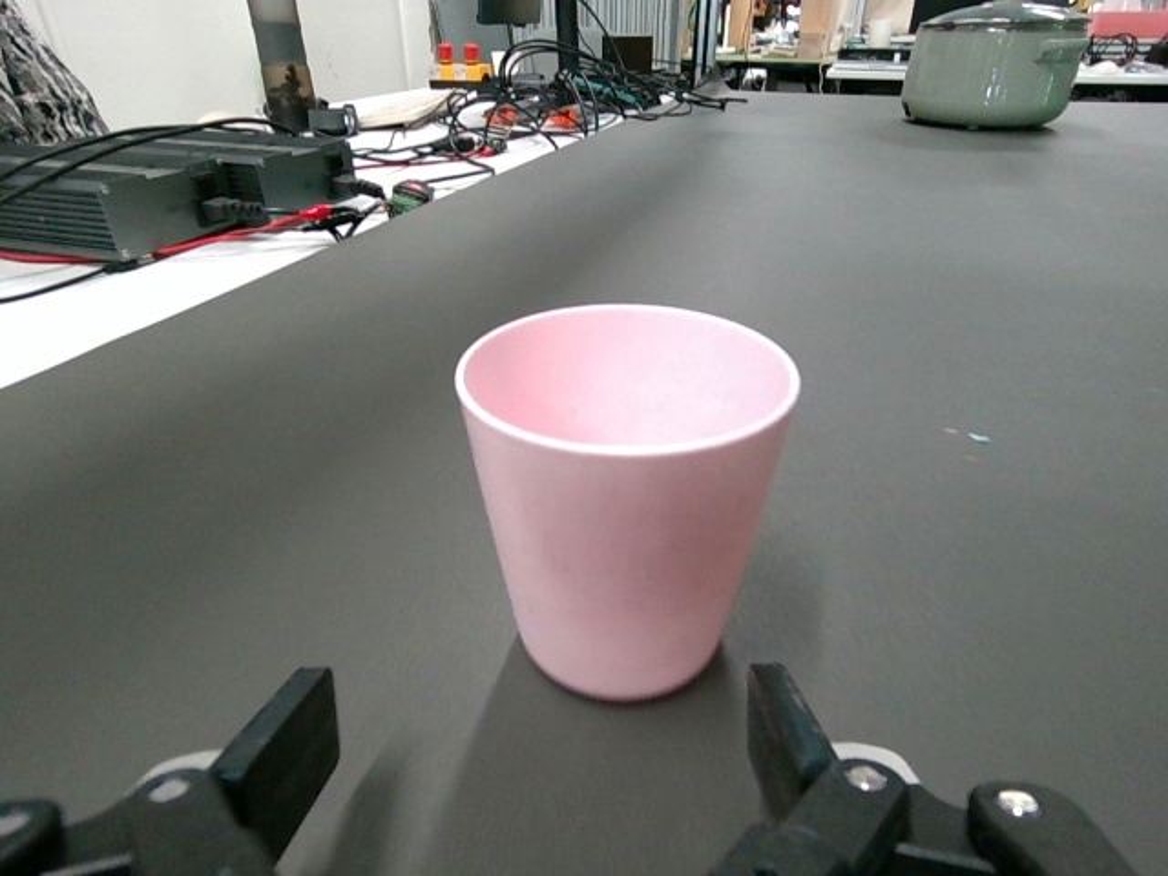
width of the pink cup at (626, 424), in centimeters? 6.5cm
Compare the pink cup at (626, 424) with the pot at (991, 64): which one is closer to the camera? the pink cup
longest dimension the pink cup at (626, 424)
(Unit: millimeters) 96mm
